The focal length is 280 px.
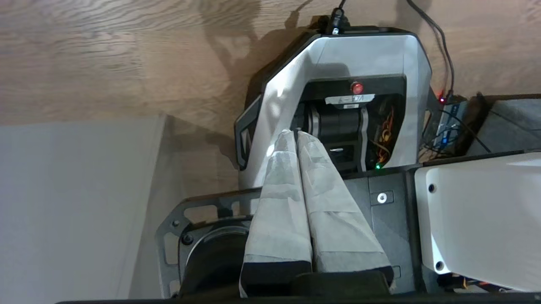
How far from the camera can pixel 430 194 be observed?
32.7cm

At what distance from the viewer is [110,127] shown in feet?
2.571

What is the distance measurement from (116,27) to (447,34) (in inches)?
39.86

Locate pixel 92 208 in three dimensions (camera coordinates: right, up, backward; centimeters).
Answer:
(-34.5, -10.1, -53.3)

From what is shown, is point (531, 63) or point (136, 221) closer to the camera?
point (136, 221)

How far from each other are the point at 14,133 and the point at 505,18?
155.7 centimetres

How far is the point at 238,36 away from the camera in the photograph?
78.1cm

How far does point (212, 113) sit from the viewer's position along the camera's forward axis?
0.903 m

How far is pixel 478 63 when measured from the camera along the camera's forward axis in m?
0.992

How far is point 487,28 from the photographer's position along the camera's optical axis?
91.6 cm

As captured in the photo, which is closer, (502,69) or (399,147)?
(399,147)

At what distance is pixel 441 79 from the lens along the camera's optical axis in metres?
1.002

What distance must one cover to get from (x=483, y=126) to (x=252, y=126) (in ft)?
3.018

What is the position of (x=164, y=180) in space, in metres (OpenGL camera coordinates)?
(-0.278, -0.063, -0.725)

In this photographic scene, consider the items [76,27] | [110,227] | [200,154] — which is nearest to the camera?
[110,227]

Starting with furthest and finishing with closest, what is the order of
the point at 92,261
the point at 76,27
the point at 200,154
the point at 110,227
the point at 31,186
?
the point at 200,154, the point at 76,27, the point at 31,186, the point at 110,227, the point at 92,261

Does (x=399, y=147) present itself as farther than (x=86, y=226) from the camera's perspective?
Yes

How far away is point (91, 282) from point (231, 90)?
0.627 metres

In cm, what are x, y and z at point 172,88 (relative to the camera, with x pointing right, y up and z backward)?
(-29.5, 20.8, -82.8)

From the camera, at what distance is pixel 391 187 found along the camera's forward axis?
0.342 m

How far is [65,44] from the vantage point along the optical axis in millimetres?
706

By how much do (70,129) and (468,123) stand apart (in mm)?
1413

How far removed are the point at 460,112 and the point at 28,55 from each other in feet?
4.617
